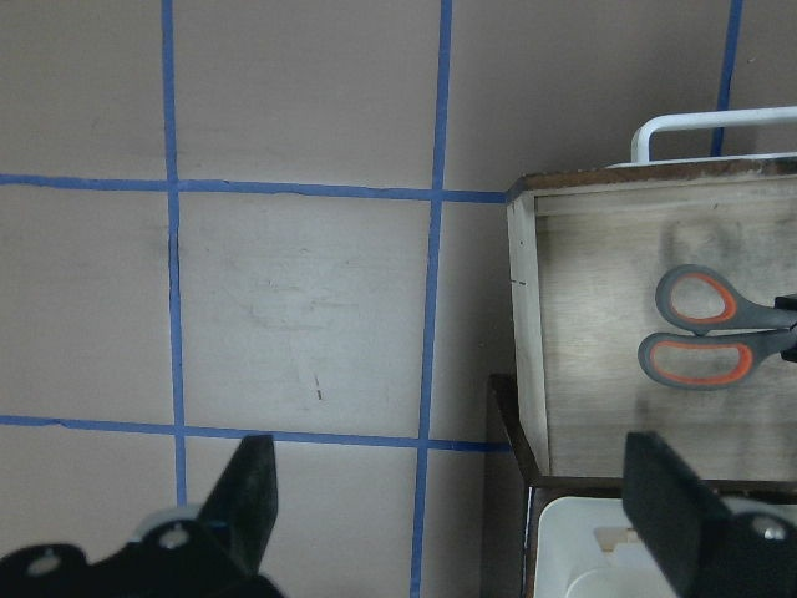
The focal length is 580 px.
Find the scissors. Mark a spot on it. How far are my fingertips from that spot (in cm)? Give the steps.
Where the fingertips would meet: at (450, 438), depth ~ 15.9 cm
Scissors: at (676, 360), depth ~ 41.6 cm
Forward = object depth - fingertip depth = 41.6 - 15.9 = 25.7 cm
Right of the fingertips ~ 18.0 cm
Down from the fingertips ~ 0.7 cm
Straight-line distance = sqrt(forward**2 + right**2 + down**2) = sqrt(25.7**2 + 18.0**2 + 0.7**2) = 31.4 cm
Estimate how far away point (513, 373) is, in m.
0.547
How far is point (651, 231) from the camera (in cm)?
41.4
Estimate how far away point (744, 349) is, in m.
0.408
